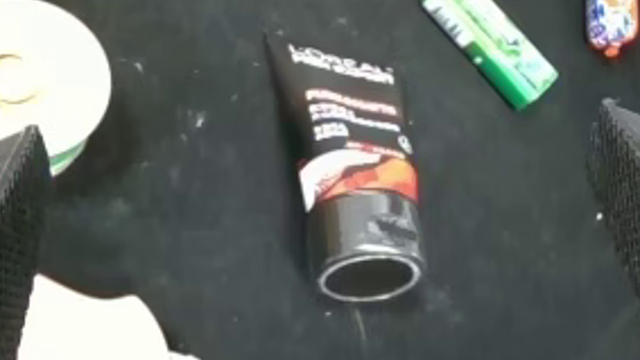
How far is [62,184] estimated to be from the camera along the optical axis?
11.21 inches

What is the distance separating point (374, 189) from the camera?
0.969ft

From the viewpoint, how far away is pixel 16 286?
0.345ft

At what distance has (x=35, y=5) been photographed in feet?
0.876

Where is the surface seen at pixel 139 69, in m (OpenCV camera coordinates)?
(-0.081, -0.049, 0.317)

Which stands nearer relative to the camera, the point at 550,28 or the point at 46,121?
the point at 46,121

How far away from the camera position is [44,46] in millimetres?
264

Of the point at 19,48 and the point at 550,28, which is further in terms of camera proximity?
the point at 550,28

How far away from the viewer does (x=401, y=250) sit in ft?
0.944

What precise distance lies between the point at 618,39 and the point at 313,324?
0.260 meters

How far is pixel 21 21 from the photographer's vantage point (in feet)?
0.863

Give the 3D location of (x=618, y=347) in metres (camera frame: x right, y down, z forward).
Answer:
(0.147, 0.083, 0.377)

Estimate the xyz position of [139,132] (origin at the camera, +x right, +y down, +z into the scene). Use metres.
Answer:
(-0.078, -0.020, 0.307)

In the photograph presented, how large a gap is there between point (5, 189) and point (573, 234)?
13.38 inches

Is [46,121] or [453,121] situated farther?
[453,121]

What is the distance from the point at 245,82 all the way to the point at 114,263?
106 millimetres

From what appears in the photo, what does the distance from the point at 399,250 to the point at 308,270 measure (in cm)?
4.9

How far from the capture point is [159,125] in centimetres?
31.2

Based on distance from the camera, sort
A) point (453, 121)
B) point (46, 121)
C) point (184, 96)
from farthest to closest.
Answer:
1. point (453, 121)
2. point (184, 96)
3. point (46, 121)

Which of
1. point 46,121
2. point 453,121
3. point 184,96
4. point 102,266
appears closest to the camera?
point 46,121

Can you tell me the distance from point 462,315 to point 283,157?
0.110m

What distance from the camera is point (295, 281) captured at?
0.315 metres

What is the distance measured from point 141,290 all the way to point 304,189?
80 mm
